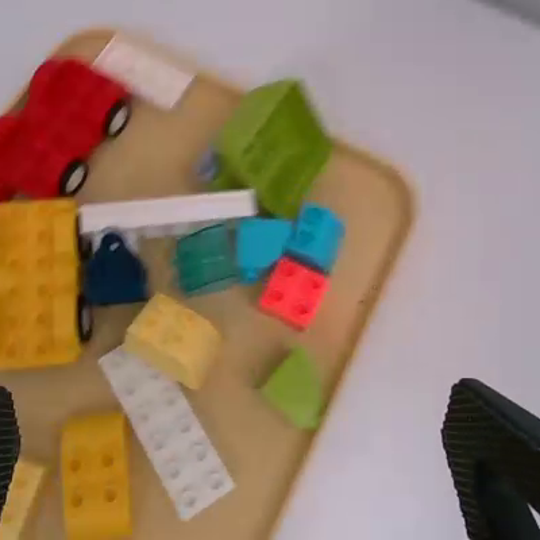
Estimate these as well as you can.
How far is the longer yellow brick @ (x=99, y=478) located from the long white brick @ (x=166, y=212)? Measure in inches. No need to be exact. 6 inches
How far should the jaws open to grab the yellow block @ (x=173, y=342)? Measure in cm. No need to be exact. 5 centimeters
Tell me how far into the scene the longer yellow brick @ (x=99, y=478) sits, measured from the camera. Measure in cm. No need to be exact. 27 centimeters
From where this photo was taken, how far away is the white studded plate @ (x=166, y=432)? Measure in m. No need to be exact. 0.29 meters
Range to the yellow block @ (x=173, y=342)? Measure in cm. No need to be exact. 28 centimeters
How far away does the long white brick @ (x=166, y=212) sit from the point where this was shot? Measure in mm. 300 millimeters
